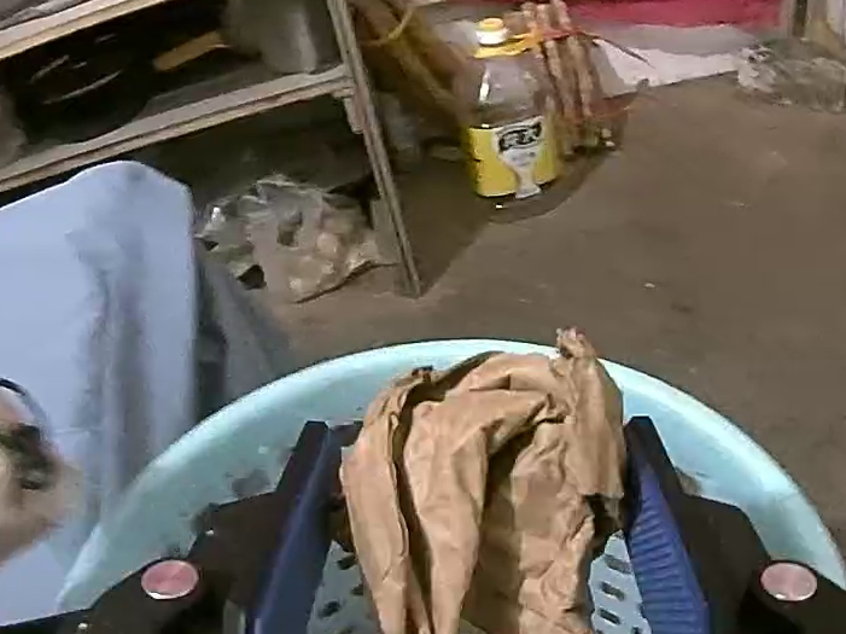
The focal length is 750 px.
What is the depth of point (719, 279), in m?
1.085
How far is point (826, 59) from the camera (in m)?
1.486
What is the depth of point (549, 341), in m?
1.048
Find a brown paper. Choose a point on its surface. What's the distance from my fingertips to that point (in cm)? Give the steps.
Where the fingertips would meet: pixel (474, 462), depth ~ 12.9 cm
Brown paper: pixel (472, 471), depth ~ 11.0 cm
Forward = object depth - fingertip depth = 11.0 - 12.9 = -1.9 cm
Right of the fingertips ~ -0.1 cm
Down from the fingertips ~ -0.4 cm
Straight-line distance = sqrt(forward**2 + right**2 + down**2) = sqrt((-1.9)**2 + (-0.1)**2 + (-0.4)**2) = 1.9 cm
